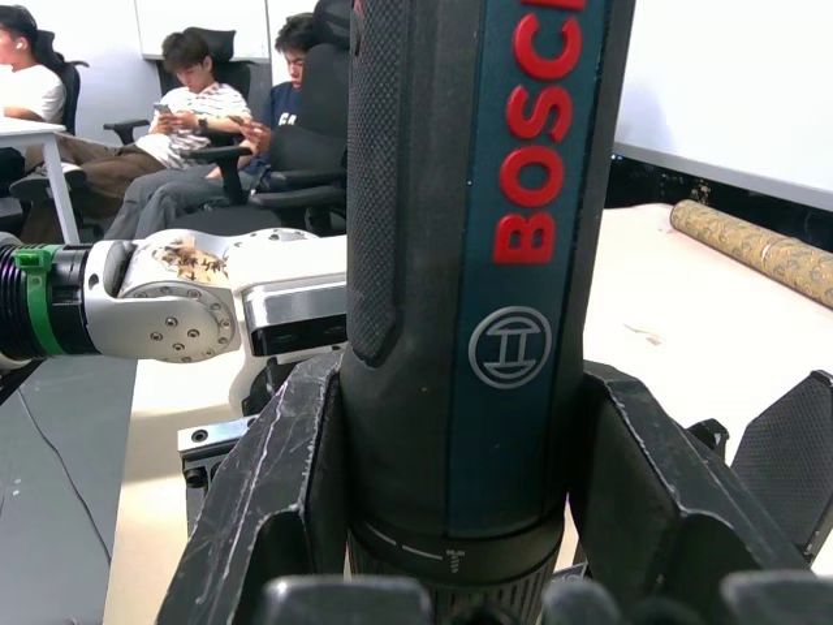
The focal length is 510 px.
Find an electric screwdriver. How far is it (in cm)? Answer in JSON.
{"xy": [475, 214], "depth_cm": 6.0}
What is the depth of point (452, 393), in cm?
6.6
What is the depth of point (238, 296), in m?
0.163
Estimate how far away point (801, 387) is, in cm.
13.6
